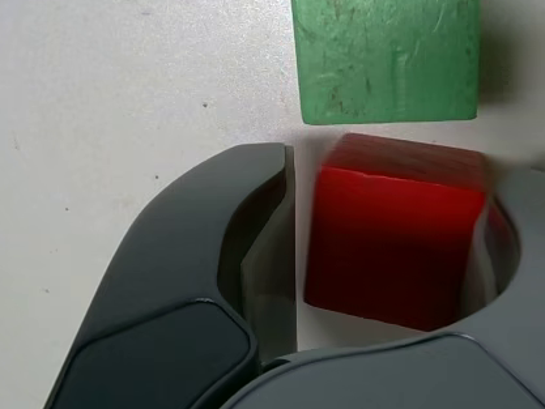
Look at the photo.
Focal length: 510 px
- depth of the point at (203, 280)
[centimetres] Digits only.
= 7.9
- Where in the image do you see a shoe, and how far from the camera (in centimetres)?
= Not in frame.
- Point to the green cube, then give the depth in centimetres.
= (388, 21), 10.6 cm
